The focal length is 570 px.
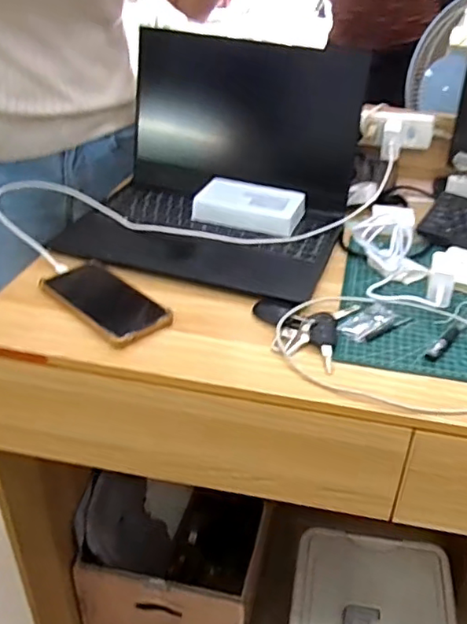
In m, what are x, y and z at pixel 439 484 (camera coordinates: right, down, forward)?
(0.212, 0.176, 0.576)

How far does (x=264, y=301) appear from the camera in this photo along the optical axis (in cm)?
68.4

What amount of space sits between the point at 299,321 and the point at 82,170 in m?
0.486

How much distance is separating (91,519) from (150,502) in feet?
0.695

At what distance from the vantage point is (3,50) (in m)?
0.823

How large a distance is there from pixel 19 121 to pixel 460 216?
27.17 inches

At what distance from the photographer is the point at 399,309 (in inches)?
26.89

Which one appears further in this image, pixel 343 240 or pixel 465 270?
pixel 343 240

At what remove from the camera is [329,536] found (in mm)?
1104

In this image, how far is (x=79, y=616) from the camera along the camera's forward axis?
108.0 centimetres

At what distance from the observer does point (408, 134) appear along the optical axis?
94.3cm

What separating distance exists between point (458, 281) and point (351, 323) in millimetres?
183

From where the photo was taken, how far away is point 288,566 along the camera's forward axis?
117.8 centimetres

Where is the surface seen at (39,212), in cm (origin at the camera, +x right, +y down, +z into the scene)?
(-30.5, -16.2, 94.1)

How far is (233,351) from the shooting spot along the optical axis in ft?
2.070

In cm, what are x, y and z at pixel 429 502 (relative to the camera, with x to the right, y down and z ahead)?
(20.8, 20.0, 59.5)

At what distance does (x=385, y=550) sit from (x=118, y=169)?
33.44 inches

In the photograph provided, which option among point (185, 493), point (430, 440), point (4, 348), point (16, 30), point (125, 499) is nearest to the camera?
point (430, 440)

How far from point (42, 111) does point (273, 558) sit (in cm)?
93.8

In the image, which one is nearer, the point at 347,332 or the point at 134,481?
the point at 347,332

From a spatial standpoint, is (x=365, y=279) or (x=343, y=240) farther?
(x=343, y=240)

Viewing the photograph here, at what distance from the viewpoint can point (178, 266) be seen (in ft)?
2.486

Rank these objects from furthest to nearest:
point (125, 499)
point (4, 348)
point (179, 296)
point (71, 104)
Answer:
point (125, 499) > point (71, 104) > point (179, 296) > point (4, 348)
